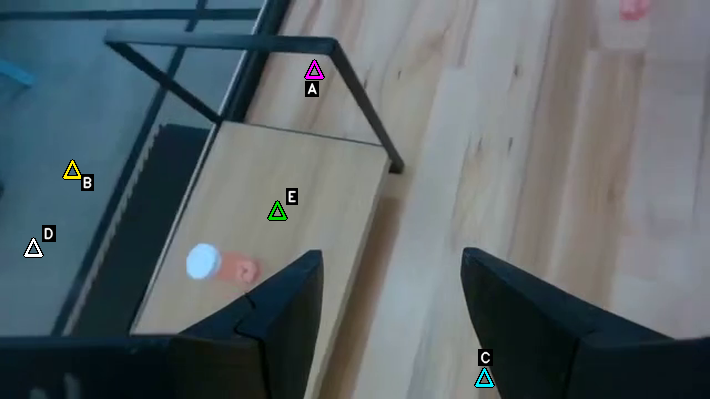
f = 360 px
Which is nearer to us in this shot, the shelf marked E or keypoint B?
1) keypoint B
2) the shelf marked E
2
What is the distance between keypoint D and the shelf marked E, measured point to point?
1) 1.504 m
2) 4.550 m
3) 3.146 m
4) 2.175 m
4
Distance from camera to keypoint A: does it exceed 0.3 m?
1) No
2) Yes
2
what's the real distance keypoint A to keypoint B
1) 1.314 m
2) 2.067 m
2
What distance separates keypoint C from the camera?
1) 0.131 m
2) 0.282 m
2
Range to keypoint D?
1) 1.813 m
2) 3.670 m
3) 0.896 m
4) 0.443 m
1
